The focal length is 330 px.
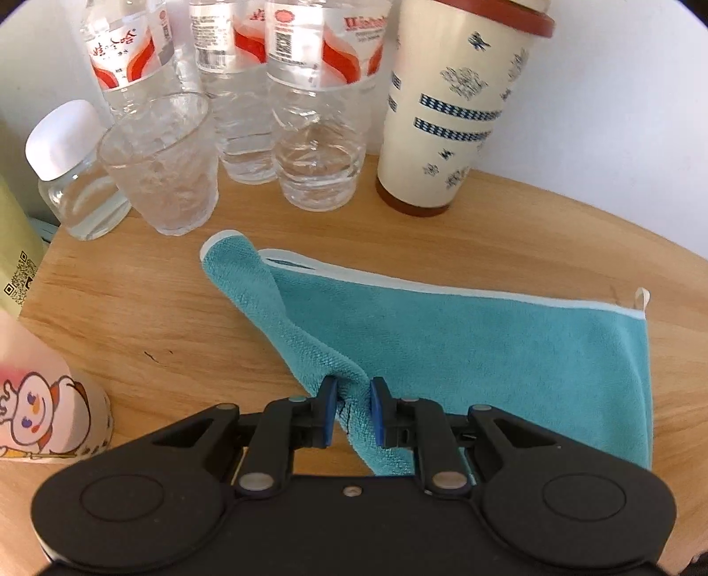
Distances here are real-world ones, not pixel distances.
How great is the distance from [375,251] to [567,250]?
0.182 meters

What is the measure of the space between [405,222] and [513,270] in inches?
3.62

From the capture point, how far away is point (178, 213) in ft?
0.639

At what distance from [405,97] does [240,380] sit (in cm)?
18.6

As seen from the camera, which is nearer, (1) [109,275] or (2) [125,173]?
(2) [125,173]

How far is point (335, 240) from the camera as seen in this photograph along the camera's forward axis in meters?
0.227

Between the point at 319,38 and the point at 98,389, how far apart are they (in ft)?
0.741

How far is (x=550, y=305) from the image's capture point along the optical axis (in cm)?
21.5

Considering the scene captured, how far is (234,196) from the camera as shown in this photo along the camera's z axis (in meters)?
0.236

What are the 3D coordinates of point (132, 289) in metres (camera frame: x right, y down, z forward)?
(-0.158, -0.005, 0.194)

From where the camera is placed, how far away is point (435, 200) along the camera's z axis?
0.740ft

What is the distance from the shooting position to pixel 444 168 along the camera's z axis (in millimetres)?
191

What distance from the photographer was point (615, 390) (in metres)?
0.185

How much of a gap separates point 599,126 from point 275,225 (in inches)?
11.94

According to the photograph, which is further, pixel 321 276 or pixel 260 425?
pixel 321 276

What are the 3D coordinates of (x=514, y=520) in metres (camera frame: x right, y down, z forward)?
(0.028, 0.039, 0.043)

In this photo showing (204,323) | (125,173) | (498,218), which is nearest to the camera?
(125,173)

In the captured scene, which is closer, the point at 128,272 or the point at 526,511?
the point at 526,511

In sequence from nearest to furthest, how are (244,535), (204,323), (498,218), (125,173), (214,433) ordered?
(244,535), (214,433), (125,173), (204,323), (498,218)

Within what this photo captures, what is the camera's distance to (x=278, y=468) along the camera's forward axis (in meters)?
0.061

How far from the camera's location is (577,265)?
24.6 cm

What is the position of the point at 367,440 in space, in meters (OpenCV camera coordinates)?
(0.005, 0.066, 0.143)
